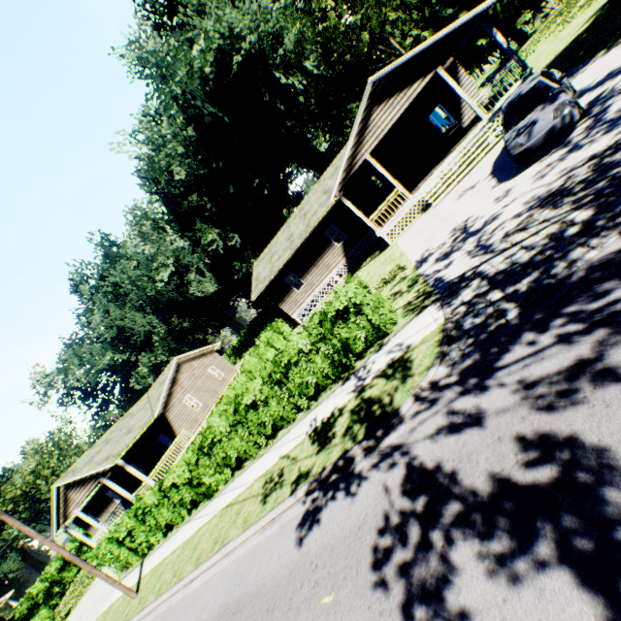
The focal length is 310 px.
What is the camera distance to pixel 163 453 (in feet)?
88.3

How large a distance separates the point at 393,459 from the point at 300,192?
150ft

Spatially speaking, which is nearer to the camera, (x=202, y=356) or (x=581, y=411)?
(x=581, y=411)

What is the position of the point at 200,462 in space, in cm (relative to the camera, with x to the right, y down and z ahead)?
(-463, 638, 1305)

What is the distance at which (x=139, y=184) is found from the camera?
3531cm

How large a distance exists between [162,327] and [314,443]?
57954 millimetres

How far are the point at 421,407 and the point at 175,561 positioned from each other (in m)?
11.7

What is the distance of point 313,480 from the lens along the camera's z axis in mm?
7422

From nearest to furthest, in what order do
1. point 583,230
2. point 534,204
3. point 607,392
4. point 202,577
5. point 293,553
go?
point 607,392 → point 583,230 → point 293,553 → point 534,204 → point 202,577

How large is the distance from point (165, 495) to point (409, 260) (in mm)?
15543

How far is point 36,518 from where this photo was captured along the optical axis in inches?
2840

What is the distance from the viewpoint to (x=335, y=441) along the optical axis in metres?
7.86

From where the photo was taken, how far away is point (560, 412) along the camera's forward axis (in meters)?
3.90

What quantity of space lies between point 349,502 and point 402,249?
12.6 meters

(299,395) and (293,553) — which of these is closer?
(293,553)

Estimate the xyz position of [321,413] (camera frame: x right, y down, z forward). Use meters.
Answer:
(0.35, 3.26, 9.78)

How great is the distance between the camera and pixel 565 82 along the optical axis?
9922 millimetres

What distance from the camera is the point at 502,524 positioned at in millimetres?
3580

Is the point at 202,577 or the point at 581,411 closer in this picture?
the point at 581,411

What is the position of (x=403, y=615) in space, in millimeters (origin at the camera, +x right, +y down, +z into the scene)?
(1134, 3735, 3801)

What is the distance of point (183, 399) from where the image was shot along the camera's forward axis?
27406 millimetres

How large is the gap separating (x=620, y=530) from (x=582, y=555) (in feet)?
1.32

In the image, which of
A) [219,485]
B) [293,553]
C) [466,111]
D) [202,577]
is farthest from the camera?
[466,111]
